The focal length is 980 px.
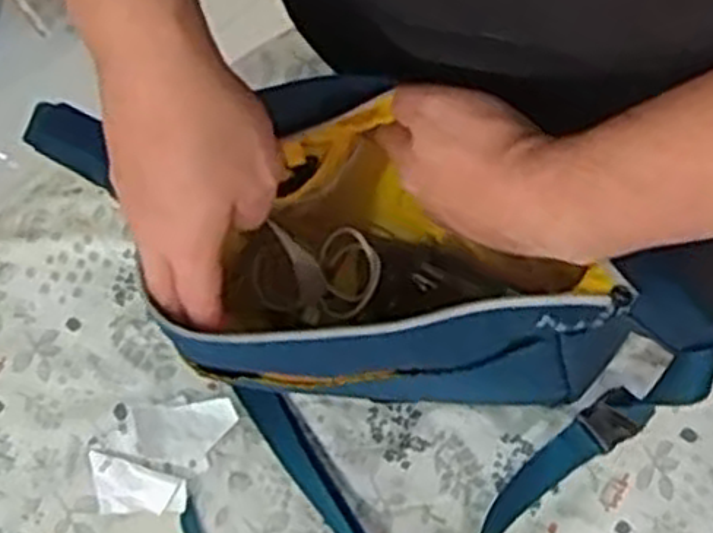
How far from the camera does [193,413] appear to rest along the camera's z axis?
0.676 metres

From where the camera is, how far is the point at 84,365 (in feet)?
2.289

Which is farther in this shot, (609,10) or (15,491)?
(15,491)

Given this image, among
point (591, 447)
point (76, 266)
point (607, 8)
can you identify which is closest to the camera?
point (607, 8)

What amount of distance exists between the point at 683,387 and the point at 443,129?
0.166m

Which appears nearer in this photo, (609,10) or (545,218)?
(609,10)

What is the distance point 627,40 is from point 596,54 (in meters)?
0.018

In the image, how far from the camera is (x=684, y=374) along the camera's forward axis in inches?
17.66

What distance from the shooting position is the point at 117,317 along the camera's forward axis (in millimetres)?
707

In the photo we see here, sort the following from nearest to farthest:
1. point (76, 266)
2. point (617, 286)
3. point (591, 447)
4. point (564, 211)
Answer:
point (564, 211), point (617, 286), point (591, 447), point (76, 266)

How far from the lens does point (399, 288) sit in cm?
63.4

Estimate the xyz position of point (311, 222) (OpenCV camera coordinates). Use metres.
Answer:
(-0.030, -0.030, 0.678)

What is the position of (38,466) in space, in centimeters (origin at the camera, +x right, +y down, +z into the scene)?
(-21.7, 13.7, 68.2)

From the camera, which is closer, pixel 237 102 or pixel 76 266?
pixel 237 102

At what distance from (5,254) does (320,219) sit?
0.783ft

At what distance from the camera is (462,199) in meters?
0.469

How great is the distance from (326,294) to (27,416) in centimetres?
22.5

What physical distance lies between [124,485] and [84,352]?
99 millimetres

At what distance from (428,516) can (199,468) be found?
0.523 feet

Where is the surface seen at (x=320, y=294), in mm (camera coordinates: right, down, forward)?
(-24, 19, 664)

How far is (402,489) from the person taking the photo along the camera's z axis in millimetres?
663

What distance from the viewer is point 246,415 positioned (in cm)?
67.8

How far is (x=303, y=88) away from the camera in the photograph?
53.0cm
